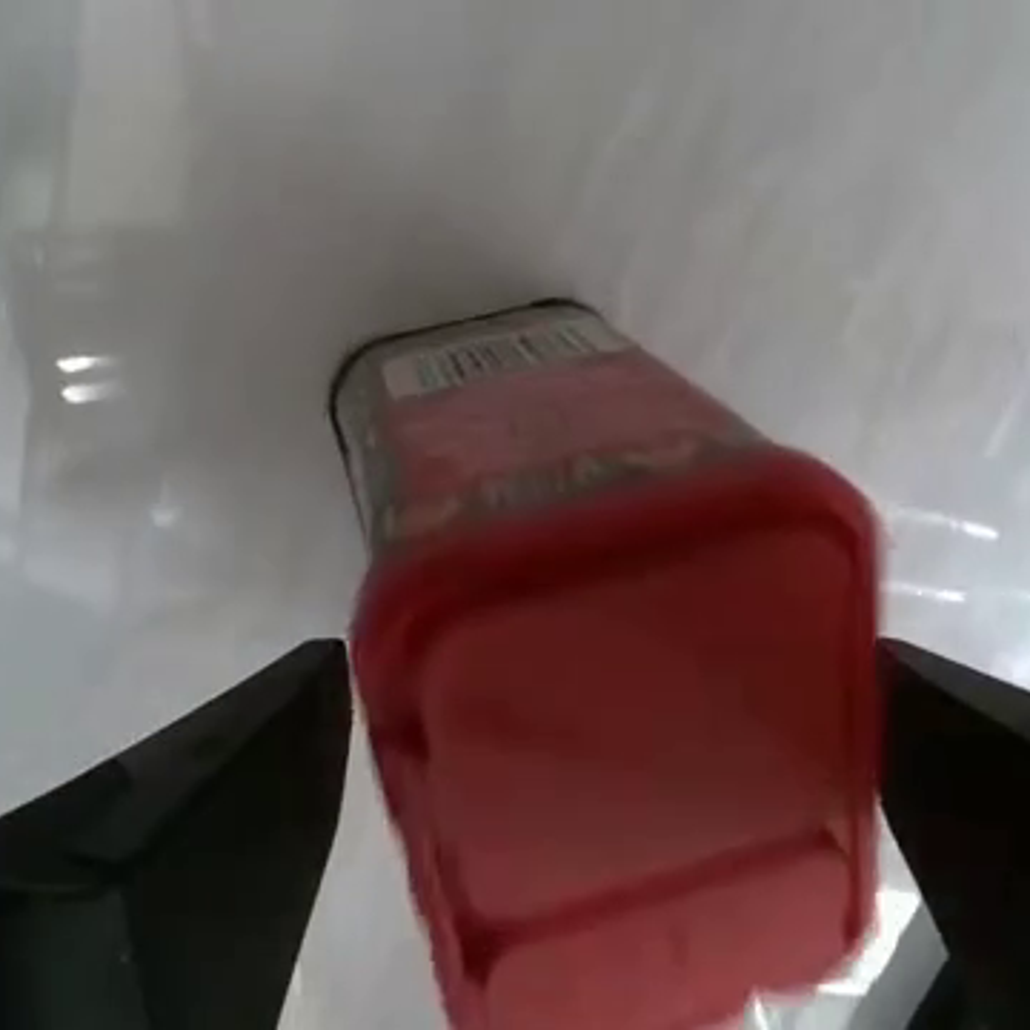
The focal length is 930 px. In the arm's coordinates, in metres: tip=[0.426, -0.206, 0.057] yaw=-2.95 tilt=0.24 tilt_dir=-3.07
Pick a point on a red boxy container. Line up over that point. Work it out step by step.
Red boxy container: at (582, 613)
Where the gripper would land: (615, 677)
Offset right in the image ≈ -0.011 m
Offset up in the image ≈ 0.021 m
Image right, in the arm's axes = (cos(yaw), sin(yaw)) = (cos(-2.95), sin(-2.95)) = (-0.982, -0.190)
Image up, in the arm's axes = (-sin(yaw), cos(yaw)) = (0.190, -0.982)
Move = offset right × image right + offset up × image up = -0.011 × (-0.982, -0.190) + 0.021 × (0.190, -0.982) = (0.015, -0.019) m
Goal = tip + move = (0.426, -0.206) + (0.015, -0.019) = (0.441, -0.225) m
Distance to move = √(0.015² + (-0.019)²) = 0.024 m
Already lined up (within 0.02 m)? 0.024 ≥ 0.02, so no
